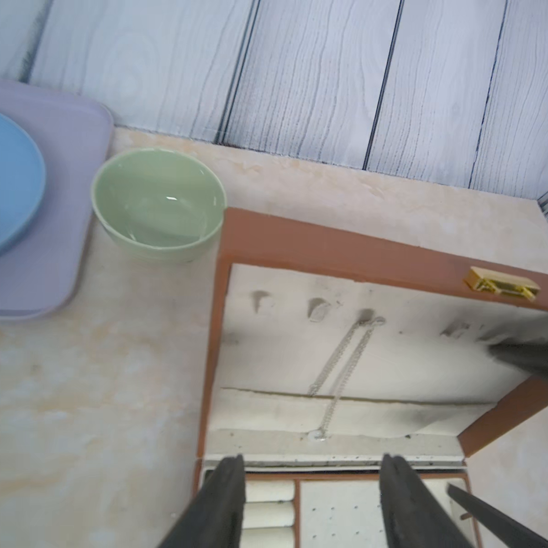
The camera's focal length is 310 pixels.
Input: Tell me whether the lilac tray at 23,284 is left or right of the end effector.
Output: Left, I think.
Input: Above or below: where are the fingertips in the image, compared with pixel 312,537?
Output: The fingertips appear above pixel 312,537 in the image.
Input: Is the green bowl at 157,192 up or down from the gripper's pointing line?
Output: In gripper coordinates, the vertical direction toward the green bowl at 157,192 is up.
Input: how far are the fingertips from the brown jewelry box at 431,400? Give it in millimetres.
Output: 163 millimetres in a straight line.
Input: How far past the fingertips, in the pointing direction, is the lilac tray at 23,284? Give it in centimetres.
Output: 17.4 centimetres along the approach axis.
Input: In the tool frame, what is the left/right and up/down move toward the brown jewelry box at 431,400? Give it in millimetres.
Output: Aligning the claw with the brown jewelry box at 431,400 in gripper coordinates takes 95 millimetres to the right and 82 millimetres down.
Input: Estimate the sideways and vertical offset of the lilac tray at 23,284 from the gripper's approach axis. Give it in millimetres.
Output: To center the lilac tray at 23,284 on the tool axis, the gripper moves 239 millimetres to the left and 28 millimetres down.
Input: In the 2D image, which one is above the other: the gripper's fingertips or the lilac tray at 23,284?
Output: The lilac tray at 23,284 appears above the gripper's fingertips in the 2D image.
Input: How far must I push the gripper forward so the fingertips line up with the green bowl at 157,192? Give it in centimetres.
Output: Still 26.3 centimetres.
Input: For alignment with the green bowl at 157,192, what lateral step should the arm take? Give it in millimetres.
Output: Roughly 150 millimetres to the left for the green bowl at 157,192.
